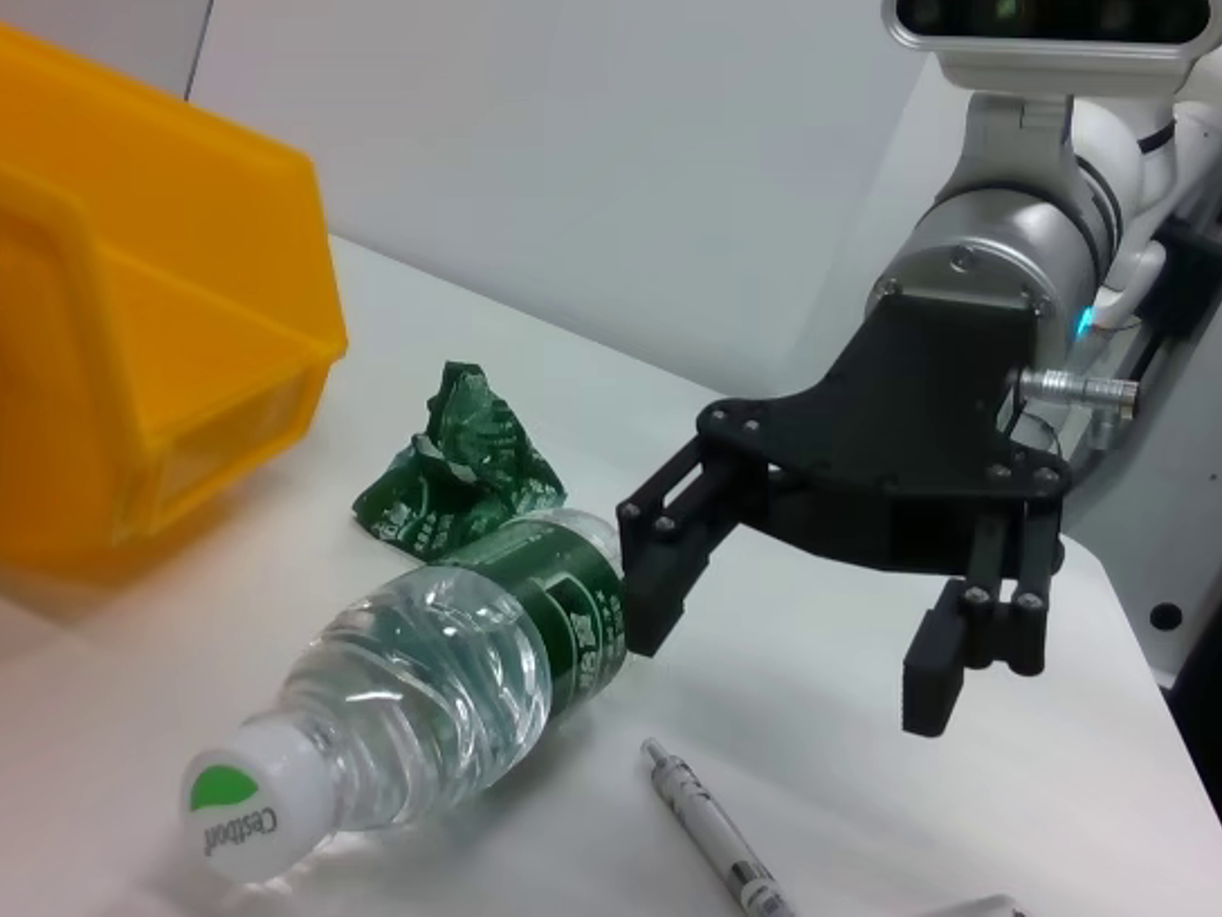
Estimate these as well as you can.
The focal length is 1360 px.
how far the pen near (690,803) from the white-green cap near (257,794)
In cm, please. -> 15.6 cm.
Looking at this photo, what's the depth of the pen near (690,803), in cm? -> 40.9 cm.
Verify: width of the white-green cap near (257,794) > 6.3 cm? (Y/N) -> N.
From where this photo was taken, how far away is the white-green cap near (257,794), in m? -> 0.302 m.
